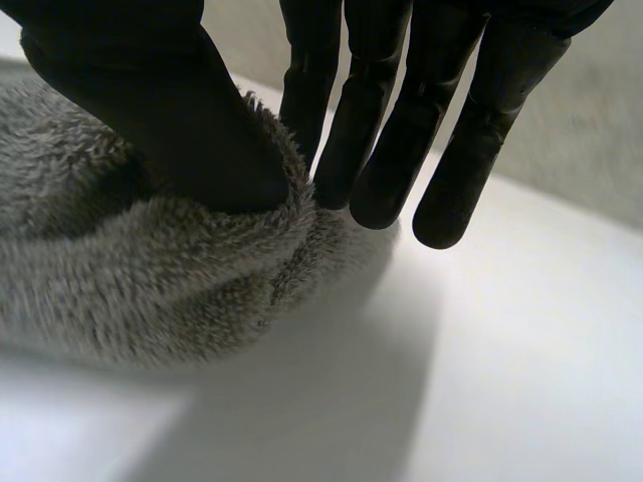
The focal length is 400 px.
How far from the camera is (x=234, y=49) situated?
0.68 meters

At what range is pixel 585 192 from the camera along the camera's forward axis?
563mm

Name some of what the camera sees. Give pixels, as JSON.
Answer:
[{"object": "towel", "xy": [151, 272]}]

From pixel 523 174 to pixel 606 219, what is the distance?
0.12 meters

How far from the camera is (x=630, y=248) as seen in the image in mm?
446

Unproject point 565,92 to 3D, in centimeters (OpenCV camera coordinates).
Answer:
(33.4, -19.6, 52.9)

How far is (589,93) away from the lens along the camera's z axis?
1.705 ft

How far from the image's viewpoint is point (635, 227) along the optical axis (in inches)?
21.88

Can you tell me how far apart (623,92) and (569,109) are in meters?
0.06

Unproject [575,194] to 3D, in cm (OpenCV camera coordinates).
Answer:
(37.3, -6.3, 56.9)

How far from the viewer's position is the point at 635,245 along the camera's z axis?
0.47 metres

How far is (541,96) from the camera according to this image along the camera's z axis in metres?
0.54

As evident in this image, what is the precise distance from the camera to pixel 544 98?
1.775ft
